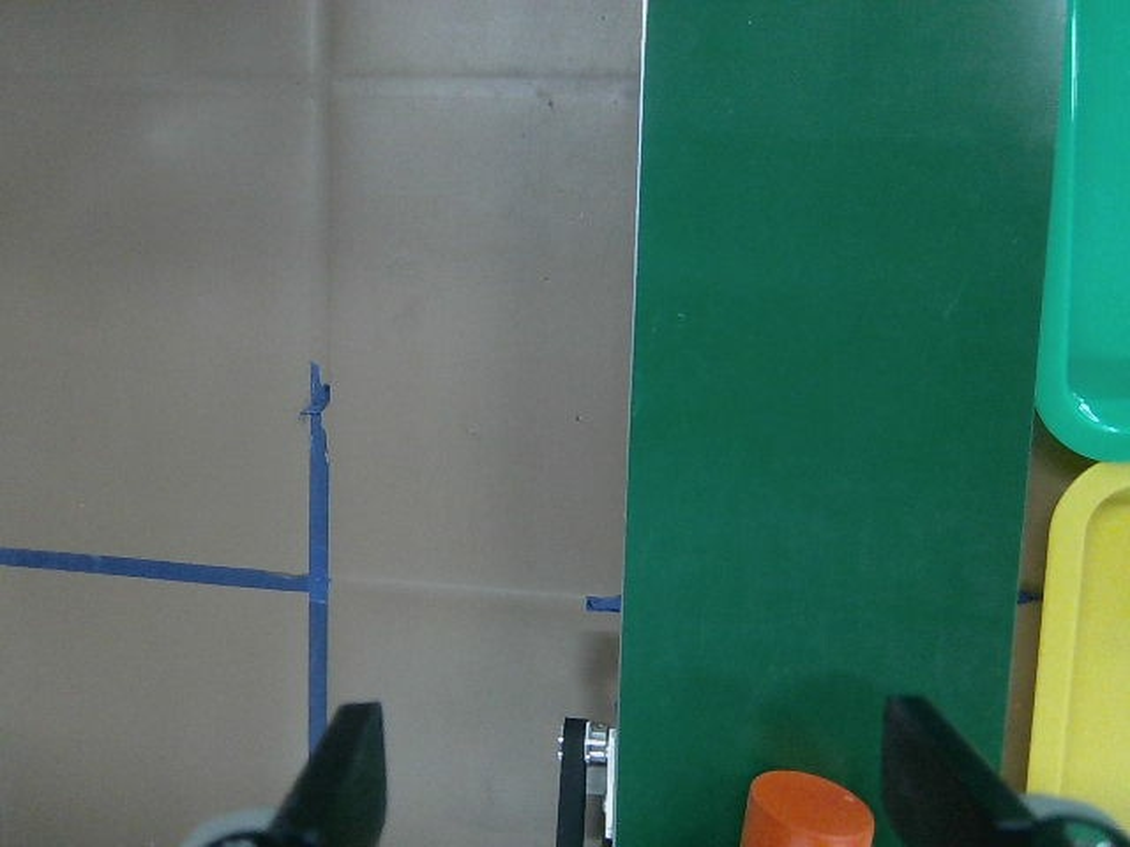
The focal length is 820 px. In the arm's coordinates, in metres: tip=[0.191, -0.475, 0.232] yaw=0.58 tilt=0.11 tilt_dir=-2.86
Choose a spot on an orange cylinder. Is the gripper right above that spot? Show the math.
Orange cylinder: pixel (795, 810)
Going straight down, the gripper lands at: (646, 547)
Gap right in the image ≈ 0.054 m
Gap up in the image ≈ -0.095 m
Image right, in the arm's axes = (cos(yaw), sin(yaw)) = (cos(0.58), sin(0.58)) = (0.836, 0.548)
Image up, in the arm's axes = (-sin(yaw), cos(yaw)) = (-0.548, 0.836)
Move = gap right × image right + gap up × image up = 0.054 × (0.836, 0.548) + (-0.095) × (-0.548, 0.836) = (0.097, -0.050) m
New position = tip + move = (0.191, -0.475) + (0.097, -0.050) = (0.288, -0.525) m
Length of the move = √(0.097² + (-0.050)²) = 0.109 m
Lined up (within 0.02 m)? 0.109 ≥ 0.02, so no
